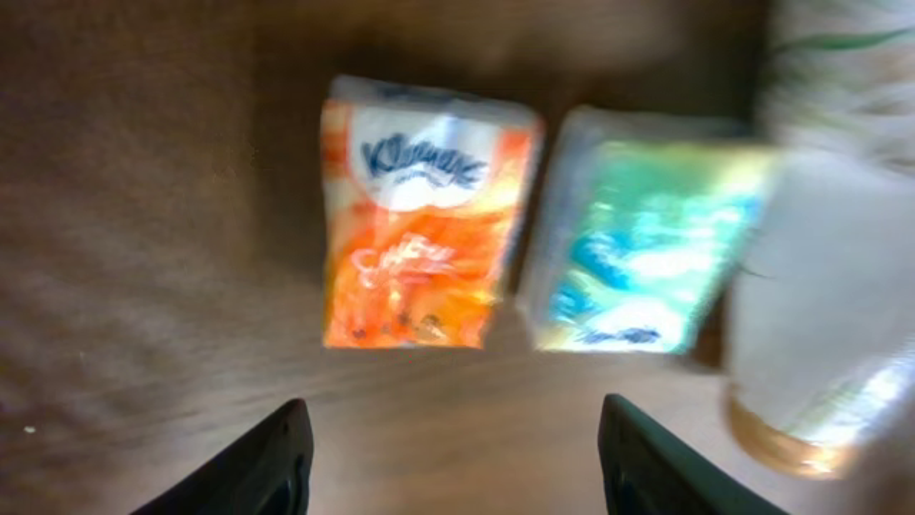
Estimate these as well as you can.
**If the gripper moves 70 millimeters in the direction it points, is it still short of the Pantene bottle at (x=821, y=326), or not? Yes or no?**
no

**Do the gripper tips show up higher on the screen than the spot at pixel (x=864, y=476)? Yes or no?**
yes

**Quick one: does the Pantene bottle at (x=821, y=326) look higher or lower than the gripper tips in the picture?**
higher

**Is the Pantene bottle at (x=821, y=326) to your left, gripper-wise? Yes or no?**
no

